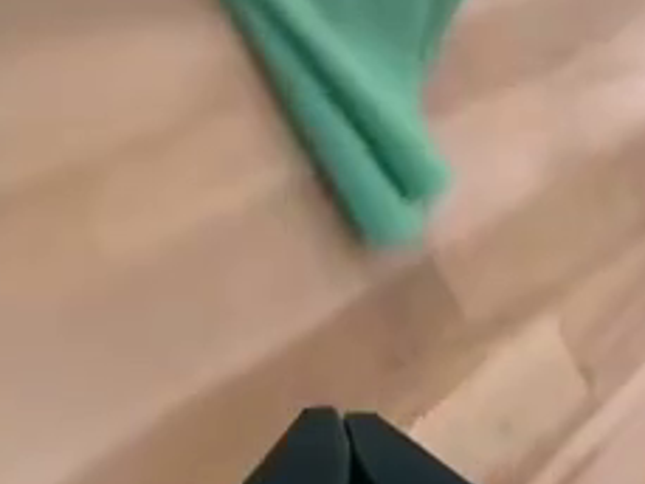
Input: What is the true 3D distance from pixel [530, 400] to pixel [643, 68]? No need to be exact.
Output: Straight line: 23 centimeters.
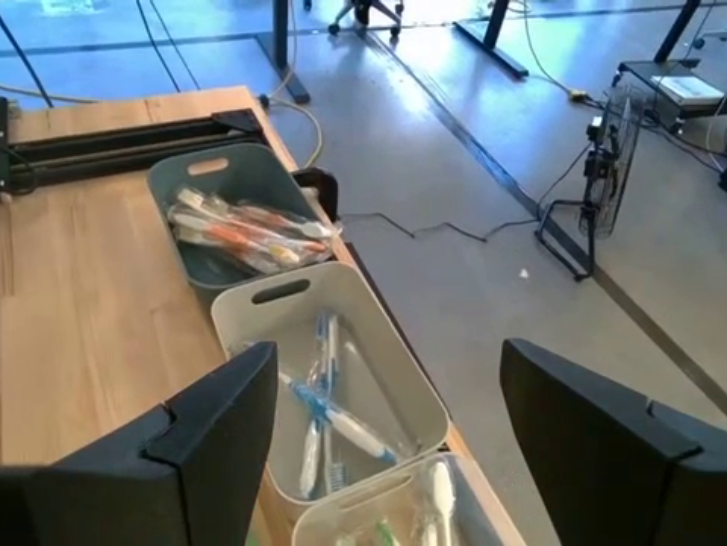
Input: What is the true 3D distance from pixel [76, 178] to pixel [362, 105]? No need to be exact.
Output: Straight line: 204 centimeters.
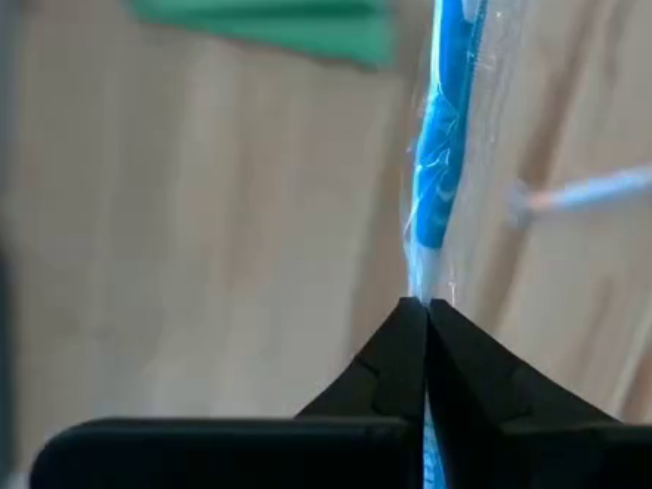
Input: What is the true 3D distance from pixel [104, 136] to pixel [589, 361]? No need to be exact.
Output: Straight line: 29 centimeters.
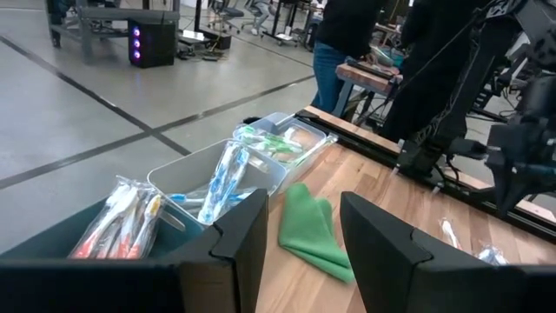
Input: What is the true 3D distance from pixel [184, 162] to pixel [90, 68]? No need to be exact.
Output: Straight line: 327 centimeters.
